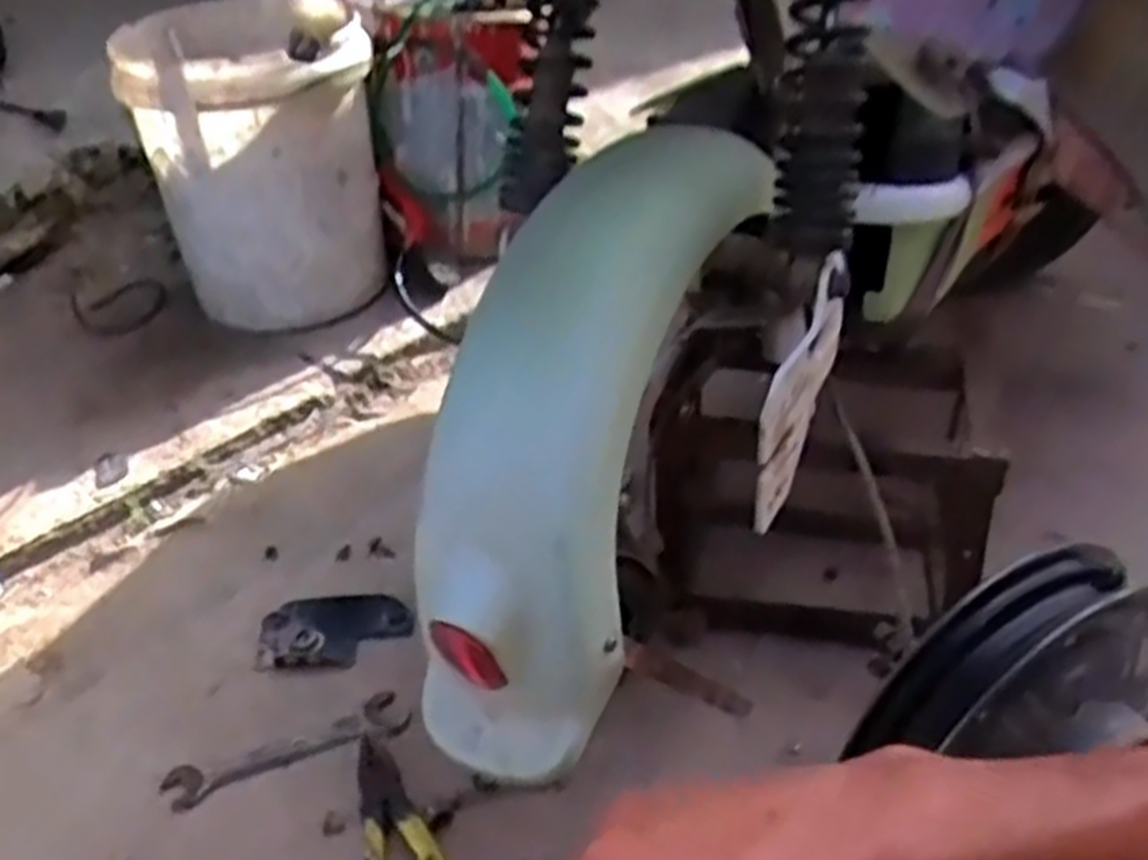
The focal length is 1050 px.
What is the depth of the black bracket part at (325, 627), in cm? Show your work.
Edge pixels: (259, 634), (414, 628)
Physical span across the view ≈ 13.9 cm
Span in the image = sqrt((414 - 259)^2 + (634 - 628)^2) = 155 px
Distance from the camera = focal length * physical span / span in the image = 1050 * 13.9 / 155 = 94.2 cm
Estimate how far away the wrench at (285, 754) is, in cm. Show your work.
Edge pixels: (174, 799), (412, 712)
Physical span across the view ≈ 20.2 cm
Span in the image = sqrt((412 - 174)^2 + (799 - 712)^2) = 253 px
Distance from the camera = focal length * physical span / span in the image = 1050 * 20.2 / 253 = 83.8 cm
